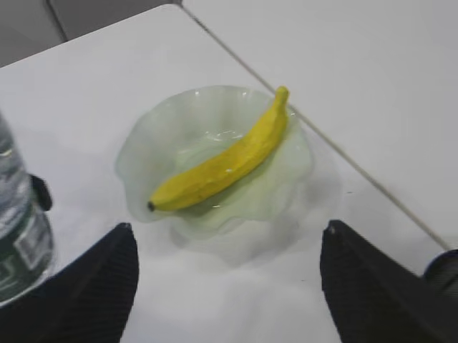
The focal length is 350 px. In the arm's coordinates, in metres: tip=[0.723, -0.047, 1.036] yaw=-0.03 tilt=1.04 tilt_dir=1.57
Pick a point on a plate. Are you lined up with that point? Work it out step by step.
Plate: at (143, 143)
Spot straight below the gripper: (239, 342)
Offset right in the picture ≈ -0.114 m
Offset up in the picture ≈ 0.225 m
Picture right, in the arm's axes = (cos(yaw), sin(yaw)) = (cos(-0.03), sin(-0.03)) = (1.000, -0.030)
Picture up, in the arm's axes = (-sin(yaw), cos(yaw)) = (0.030, 1.000)
Move = offset right × picture right + offset up × picture up = -0.114 × (1.000, -0.030) + 0.225 × (0.030, 1.000) = (-0.107, 0.228) m
Goal = tip + move = (0.723, -0.047) + (-0.107, 0.228) = (0.616, 0.181) m
Length of the move = √((-0.107)² + 0.228²) = 0.252 m
Lined up (within 0.02 m)? 0.252 ≥ 0.02, so no
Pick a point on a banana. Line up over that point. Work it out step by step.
Banana: at (225, 161)
Spot straight below the gripper: (239, 342)
Offset right in the picture ≈ -0.009 m
Offset up in the picture ≈ 0.189 m
Picture right, in the arm's axes = (cos(yaw), sin(yaw)) = (cos(-0.03), sin(-0.03)) = (1.000, -0.030)
Picture up, in the arm's axes = (-sin(yaw), cos(yaw)) = (0.030, 1.000)
Move = offset right × picture right + offset up × picture up = -0.009 × (1.000, -0.030) + 0.189 × (0.030, 1.000) = (-0.003, 0.189) m
Goal = tip + move = (0.723, -0.047) + (-0.003, 0.189) = (0.720, 0.142) m
Length of the move = √((-0.003)² + 0.189²) = 0.189 m
Lined up to begin with (within 0.02 m)? 0.189 ≥ 0.02, so no
